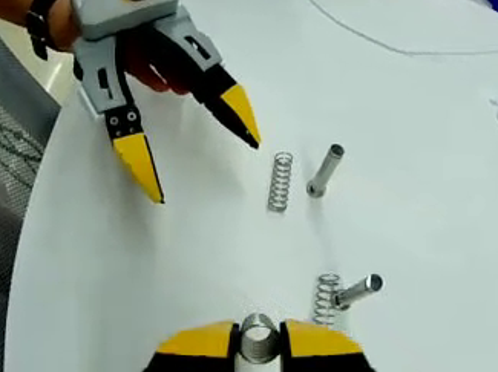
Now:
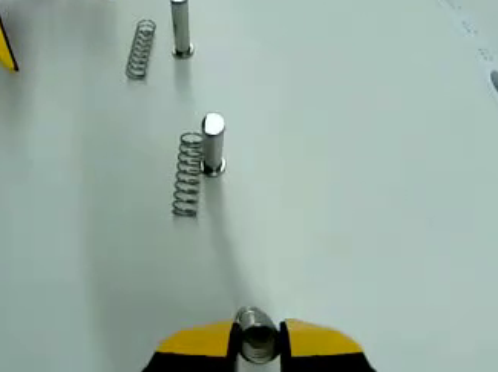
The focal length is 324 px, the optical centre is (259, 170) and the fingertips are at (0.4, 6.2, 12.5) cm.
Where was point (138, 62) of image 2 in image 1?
[279, 194]
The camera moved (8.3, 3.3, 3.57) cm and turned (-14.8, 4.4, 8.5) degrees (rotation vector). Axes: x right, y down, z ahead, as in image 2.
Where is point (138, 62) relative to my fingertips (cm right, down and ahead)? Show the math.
In image 1: (279, 194)
Lens distortion: too large to triangulate
Depth by eye ≈ 22.4 cm
Right of the camera ≈ -9.2 cm
Down from the camera ≈ -8.2 cm
From the fingertips = (right, down, depth) - fingertips = (-9.2, -8.2, 22.4) - (0.4, 6.2, 12.5) = (-9.6, -14.4, 9.9) cm
Is that point where the fingertips would close? no
